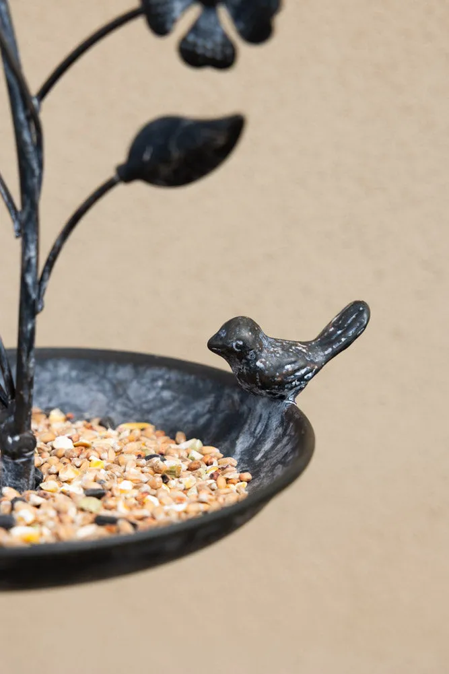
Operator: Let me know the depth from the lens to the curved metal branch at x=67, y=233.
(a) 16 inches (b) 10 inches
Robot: a
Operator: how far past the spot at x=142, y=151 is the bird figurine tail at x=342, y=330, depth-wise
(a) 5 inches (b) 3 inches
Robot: a
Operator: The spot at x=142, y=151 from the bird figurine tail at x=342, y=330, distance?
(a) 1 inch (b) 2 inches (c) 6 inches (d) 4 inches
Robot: c
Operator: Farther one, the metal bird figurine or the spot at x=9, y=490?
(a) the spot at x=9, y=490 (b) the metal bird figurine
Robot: b
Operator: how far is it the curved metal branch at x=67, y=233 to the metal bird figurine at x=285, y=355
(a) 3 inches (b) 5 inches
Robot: b
